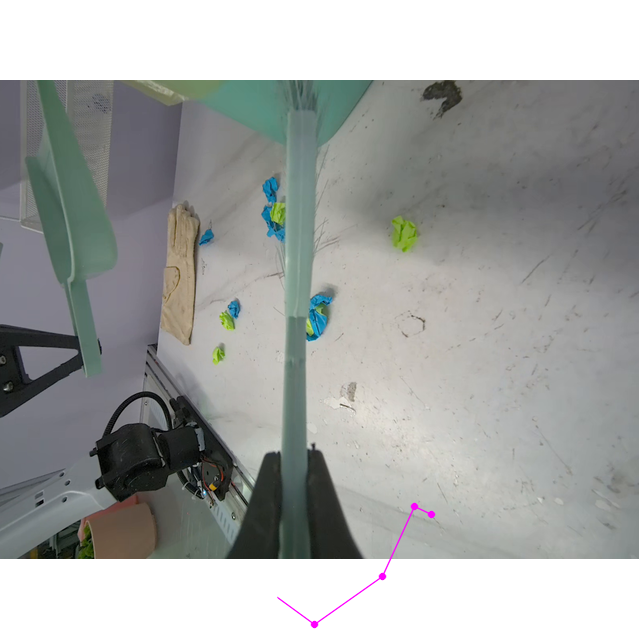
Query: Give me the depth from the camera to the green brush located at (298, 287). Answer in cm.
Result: 9.3
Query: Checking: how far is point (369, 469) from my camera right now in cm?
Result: 26.3
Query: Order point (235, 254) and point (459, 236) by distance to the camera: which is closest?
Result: point (459, 236)
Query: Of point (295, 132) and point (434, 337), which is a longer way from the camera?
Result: point (434, 337)
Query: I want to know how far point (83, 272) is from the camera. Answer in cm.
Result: 18.8
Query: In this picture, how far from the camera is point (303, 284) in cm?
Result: 9.4
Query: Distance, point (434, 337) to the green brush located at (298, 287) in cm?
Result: 16.5
